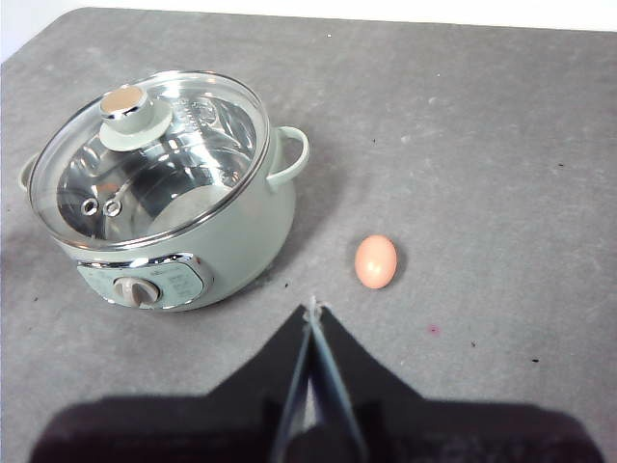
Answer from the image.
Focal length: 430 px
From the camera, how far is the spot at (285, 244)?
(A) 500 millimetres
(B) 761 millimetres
(A)

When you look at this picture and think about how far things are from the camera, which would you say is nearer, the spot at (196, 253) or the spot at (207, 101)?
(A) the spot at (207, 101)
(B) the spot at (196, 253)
(B)

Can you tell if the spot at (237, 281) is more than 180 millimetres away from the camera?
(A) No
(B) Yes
(B)

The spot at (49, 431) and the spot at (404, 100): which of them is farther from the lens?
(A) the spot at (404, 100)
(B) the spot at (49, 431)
(A)

